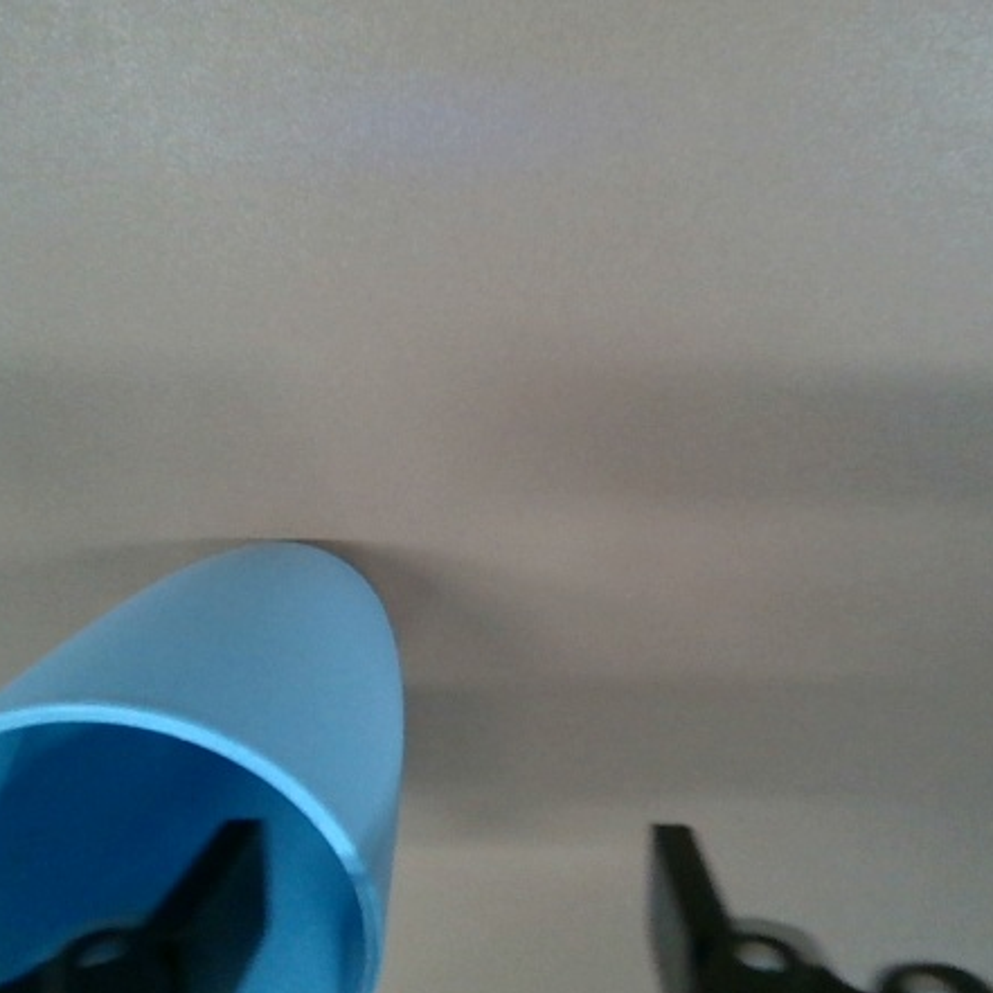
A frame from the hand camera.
The lateral correction needed for the plain blue cup located at (237, 692) is to the left.
Looking through the camera, the plain blue cup located at (237, 692) is about 5 in away.
As shown by the wrist cam, the gripper reaches the plain blue cup located at (237, 692) in aim by moving up.
